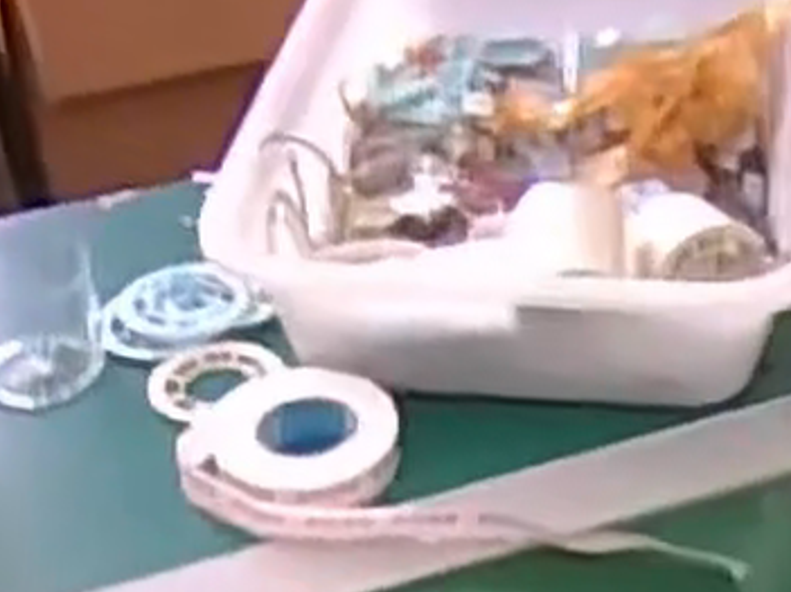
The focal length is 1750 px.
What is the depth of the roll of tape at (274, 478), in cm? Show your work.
Edges: (174, 451), (400, 451)
Actual size ≈ 9.3 cm
Size in the image = 400 - 174 = 226 px
Distance = focal length * actual size / size in the image = 1750 * 9.3 / 226 = 72.0 cm
